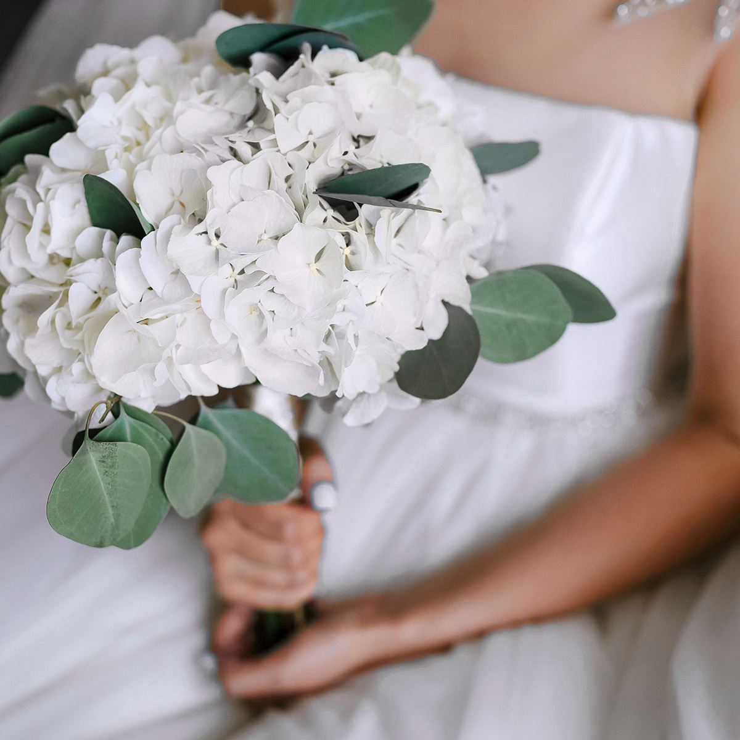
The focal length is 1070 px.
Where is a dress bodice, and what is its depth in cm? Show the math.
Location: (591, 234)
Opposite edges: (581, 106), (602, 406)
Apparent size = √((602 − 581)² + (406 − 106)²) = 301 px
True size ≈ 23.1 cm
Distance from the camera = focal length × true size / apparent size = 1070 × 23.1 / 301 = 82.1 cm
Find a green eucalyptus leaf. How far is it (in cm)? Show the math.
Location: (158, 465)
Opposite edges: (133, 407), (149, 536)
Apparent size = √((149 − 133)² + (536 − 407)²) = 130 px
True size ≈ 7.2 cm
Distance from the camera = focal length × true size / apparent size = 1070 × 7.2 / 130 = 59.3 cm
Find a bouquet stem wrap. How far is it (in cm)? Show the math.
Location: (289, 424)
Opposite edges: (269, 388), (280, 641)
Apparent size = √((280 − 269)² + (641 − 388)²) = 253 px
True size ≈ 17.0 cm
Distance from the camera = focal length × true size / apparent size = 1070 × 17.0 / 253 = 71.9 cm
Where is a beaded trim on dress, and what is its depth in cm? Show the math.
Location: (555, 419)
Opposite edges: (433, 402), (679, 402)
Apparent size = 679 − 433 = 246 px
True size ≈ 20.8 cm
Distance from the camera = focal length × true size / apparent size = 1070 × 20.8 / 246 = 90.5 cm
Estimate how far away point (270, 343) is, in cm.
54.4
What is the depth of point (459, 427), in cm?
90.3
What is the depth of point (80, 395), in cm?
57.6
